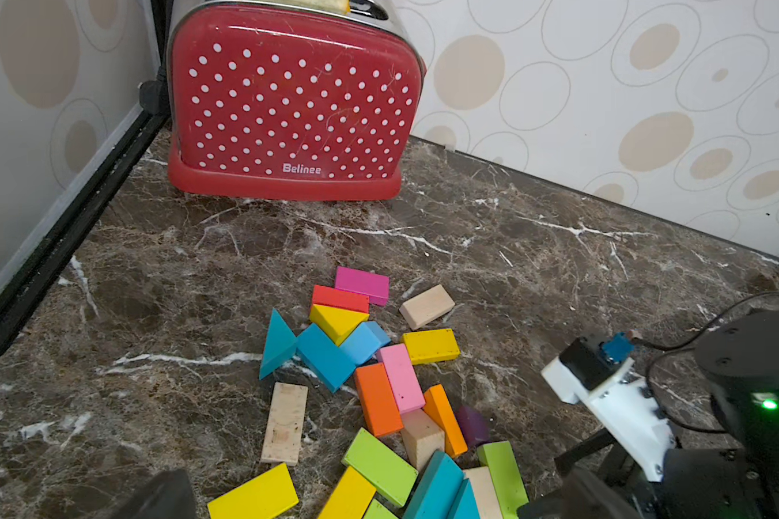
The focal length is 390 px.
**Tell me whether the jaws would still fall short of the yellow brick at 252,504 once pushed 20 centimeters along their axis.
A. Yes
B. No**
B

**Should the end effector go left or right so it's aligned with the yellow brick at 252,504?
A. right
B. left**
B

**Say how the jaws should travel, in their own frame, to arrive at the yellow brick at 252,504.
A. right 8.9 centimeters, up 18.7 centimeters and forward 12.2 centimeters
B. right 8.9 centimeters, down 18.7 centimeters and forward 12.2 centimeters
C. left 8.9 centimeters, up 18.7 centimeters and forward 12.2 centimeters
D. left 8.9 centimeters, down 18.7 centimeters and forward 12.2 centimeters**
D

